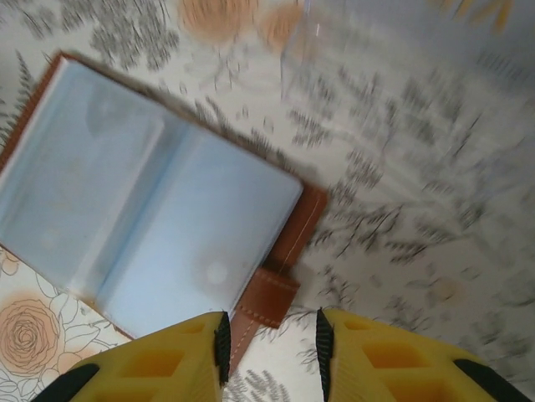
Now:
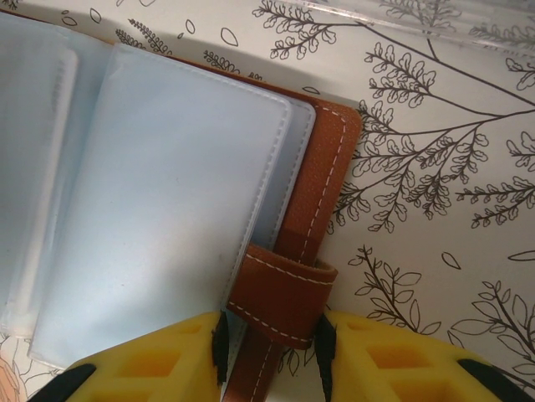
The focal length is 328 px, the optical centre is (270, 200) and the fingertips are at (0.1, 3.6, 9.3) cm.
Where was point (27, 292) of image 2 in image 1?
[89, 266]
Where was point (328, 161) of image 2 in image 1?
[306, 217]
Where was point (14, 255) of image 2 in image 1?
[90, 240]
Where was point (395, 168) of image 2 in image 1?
[351, 223]
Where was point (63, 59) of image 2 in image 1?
[155, 123]
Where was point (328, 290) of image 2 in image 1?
[294, 294]
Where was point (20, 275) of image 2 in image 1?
[89, 254]
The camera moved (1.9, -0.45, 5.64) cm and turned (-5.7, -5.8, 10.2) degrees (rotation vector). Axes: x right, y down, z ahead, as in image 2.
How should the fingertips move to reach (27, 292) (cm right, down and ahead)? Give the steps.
In image 1: (89, 266)
Lens distortion: small
Corrected for the turn = (89, 266) rotated by (5.7, 5.8, -10.2) degrees = (143, 257)
Shift in x = 143 - 27 = 116 px
Pixels from centre = 143 - 270 = -127 px
Depth = (focal length × move right - pixels from centre × move ahead) / shift = (328 × 1.9 - (-127) × 5.64) / 116 = (623.2 - (-716.28)) / 116 = 1339.48 / 116 = 11.5 cm
Right of the camera = (x - centre x) × depth / focal length = (27 - 270) × 11.5 / 328 = -8.5 cm
Down from the camera = (y - centre y) × depth / focal length = (292 - 200) × 11.5 / 328 = 3.2 cm
Offset = (right, down, depth) - fingertips = (-8.5, 3.2, 11.5) - (0.1, 3.6, 9.3) = (-8.6, -0.4, 2.2) cm
Would closing now pinch that exact spot? no
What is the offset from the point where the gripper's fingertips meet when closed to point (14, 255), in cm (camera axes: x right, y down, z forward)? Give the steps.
In image 1: (90, 240)
Lens distortion: small
Corrected for the turn = (90, 240) rotated by (5.7, 5.8, -10.2) degrees = (139, 233)
Shift in x = 139 - 14 = 125 px
Pixels from centre = 139 - 270 = -131 px
Depth = (focal length × move right - pixels from centre × move ahead) / shift = (328 × 1.9 - (-131) × 5.64) / 125 = (623.2 - (-738.84)) / 125 = 1362.04 / 125 = 10.9 cm
Right of the camera = (x - centre x) × depth / focal length = (14 - 270) × 10.9 / 328 = -8.5 cm
Down from the camera = (y - centre y) × depth / focal length = (255 - 200) × 10.9 / 328 = 1.8 cm
Offset = (right, down, depth) - fingertips = (-8.5, 1.8, 10.9) - (0.1, 3.6, 9.3) = (-8.6, -1.8, 1.6) cm
Would closing now pinch that exact spot? no
